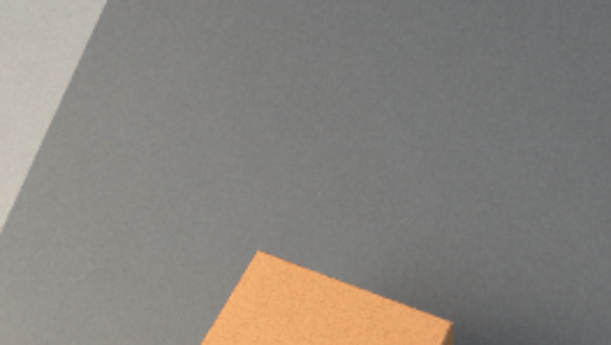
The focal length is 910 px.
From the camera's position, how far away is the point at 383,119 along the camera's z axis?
0.521 metres

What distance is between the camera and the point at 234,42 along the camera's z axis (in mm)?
573

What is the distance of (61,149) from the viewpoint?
1.774 ft

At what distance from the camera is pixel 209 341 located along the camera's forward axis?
1.169 ft

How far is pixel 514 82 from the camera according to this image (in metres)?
0.524
